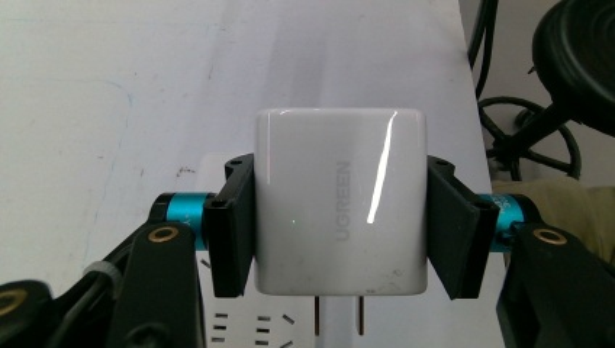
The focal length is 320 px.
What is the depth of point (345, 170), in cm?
7.6
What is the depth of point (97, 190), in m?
0.24
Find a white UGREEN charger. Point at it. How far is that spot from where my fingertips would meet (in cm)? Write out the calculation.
Where the fingertips would meet: at (334, 194), depth ≈ 11.4 cm
White UGREEN charger: at (340, 157), depth ≈ 7.6 cm
Ahead = object depth - fingertip depth = 7.6 - 11.4 = -3.8 cm
Right of the fingertips ≈ -0.2 cm
Down from the fingertips ≈ -1.1 cm
Straight-line distance = √(ahead² + right² + down²) = √((-3.8)² + (-0.2)² + (-1.1)²) = 4.0 cm
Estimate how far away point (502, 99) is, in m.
0.94
